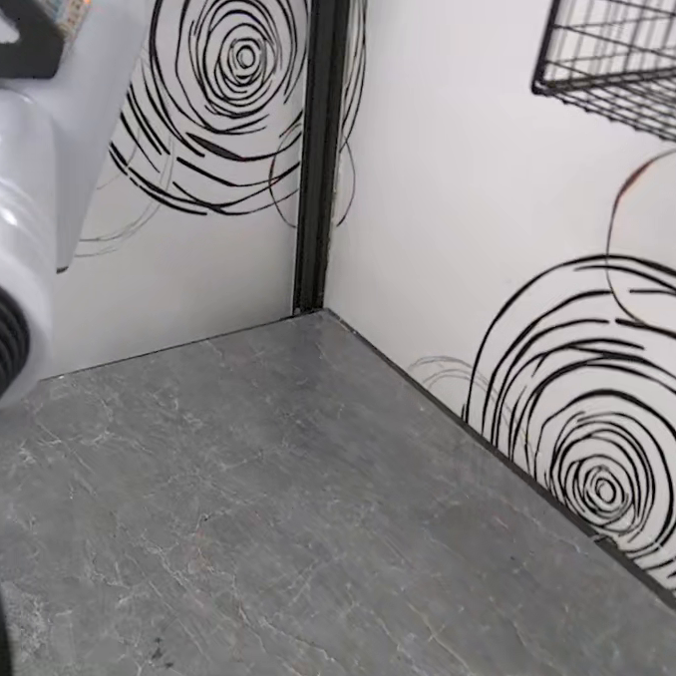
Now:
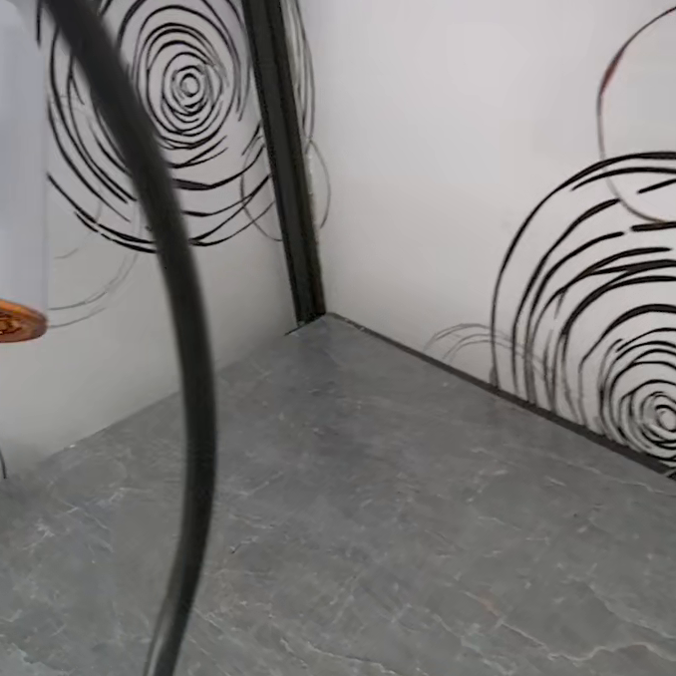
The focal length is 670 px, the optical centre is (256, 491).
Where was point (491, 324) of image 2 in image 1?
[473, 364]
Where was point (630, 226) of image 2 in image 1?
[615, 318]
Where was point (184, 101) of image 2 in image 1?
[237, 71]
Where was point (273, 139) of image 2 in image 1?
[311, 129]
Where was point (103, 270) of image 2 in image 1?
[124, 213]
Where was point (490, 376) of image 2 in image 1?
[462, 411]
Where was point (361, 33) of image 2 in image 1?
[419, 61]
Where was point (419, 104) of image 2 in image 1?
[457, 145]
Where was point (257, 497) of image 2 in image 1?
[235, 472]
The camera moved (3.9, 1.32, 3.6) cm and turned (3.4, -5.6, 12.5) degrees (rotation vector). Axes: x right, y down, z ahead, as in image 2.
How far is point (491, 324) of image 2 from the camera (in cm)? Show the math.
Match in image 1: (473, 364)
Lens distortion: small, but non-square pixels can throw off triangulation
Depth by eye ~ 61.0 cm
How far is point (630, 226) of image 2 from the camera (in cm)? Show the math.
Match in image 1: (615, 318)
Lens distortion: small, but non-square pixels can throw off triangulation
Depth by eye ~ 46.3 cm
